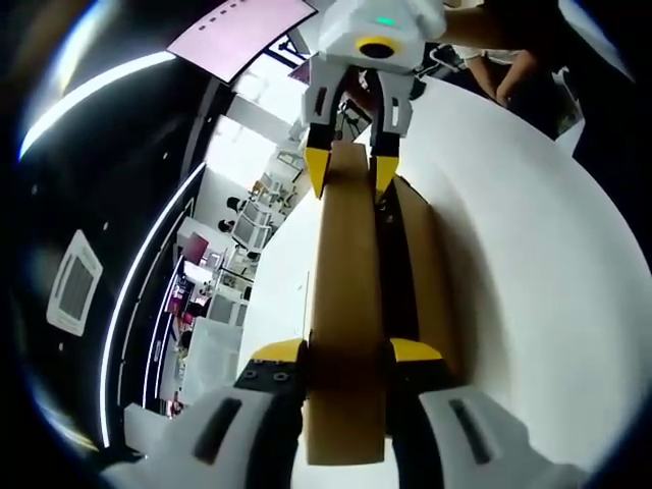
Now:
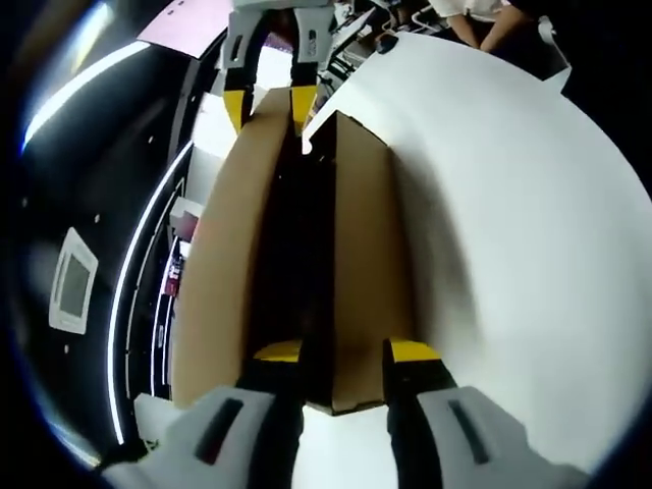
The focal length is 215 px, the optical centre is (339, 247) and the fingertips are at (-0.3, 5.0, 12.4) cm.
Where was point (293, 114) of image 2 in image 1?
[377, 183]
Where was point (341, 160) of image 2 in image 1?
[405, 223]
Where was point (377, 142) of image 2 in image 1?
[420, 200]
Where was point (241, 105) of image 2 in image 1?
[325, 166]
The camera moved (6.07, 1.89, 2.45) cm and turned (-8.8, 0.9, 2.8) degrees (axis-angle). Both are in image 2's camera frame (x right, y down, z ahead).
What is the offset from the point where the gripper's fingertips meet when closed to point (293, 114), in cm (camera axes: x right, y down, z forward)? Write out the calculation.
In image 1: (377, 183)
Lens distortion: too large to triangulate
Depth: about 15.9 cm
Right of the camera: about -4.0 cm
Down from the camera: about -11.7 cm
From the fingertips = (right, down, depth) - fingertips = (-4.0, -11.7, 15.9) - (-0.3, 5.0, 12.4) = (-3.7, -16.7, 3.5) cm
Between the fingers? no
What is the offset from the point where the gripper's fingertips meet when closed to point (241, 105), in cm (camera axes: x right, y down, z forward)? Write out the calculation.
In image 1: (325, 166)
Lens distortion: too large to triangulate
Depth: about 14.3 cm
Right of the camera: about -8.5 cm
Down from the camera: about -12.5 cm
From the fingertips = (right, down, depth) - fingertips = (-8.5, -12.5, 14.3) - (-0.3, 5.0, 12.4) = (-8.2, -17.5, 1.9) cm
Between the fingers? no
